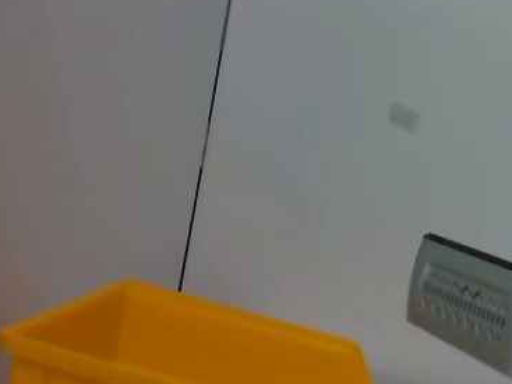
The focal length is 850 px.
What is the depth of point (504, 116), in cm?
80.6
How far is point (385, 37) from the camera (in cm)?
82.5
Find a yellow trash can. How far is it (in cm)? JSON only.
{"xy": [229, 379], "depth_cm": 60.0}
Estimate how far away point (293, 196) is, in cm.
85.4
